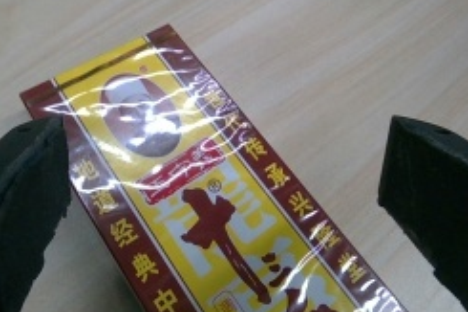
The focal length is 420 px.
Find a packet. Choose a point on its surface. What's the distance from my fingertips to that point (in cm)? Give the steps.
Where the fingertips would meet: pixel (224, 140), depth ~ 11.4 cm
Packet: pixel (247, 270), depth ~ 11.5 cm
Ahead = object depth - fingertip depth = 11.5 - 11.4 = 0.1 cm
Right of the fingertips ~ 0.7 cm
Down from the fingertips ~ 3.6 cm
Straight-line distance = sqrt(ahead**2 + right**2 + down**2) = sqrt(0.1**2 + 0.7**2 + 3.6**2) = 3.7 cm
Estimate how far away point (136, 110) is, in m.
0.136
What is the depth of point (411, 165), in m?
0.084
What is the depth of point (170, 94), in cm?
14.0
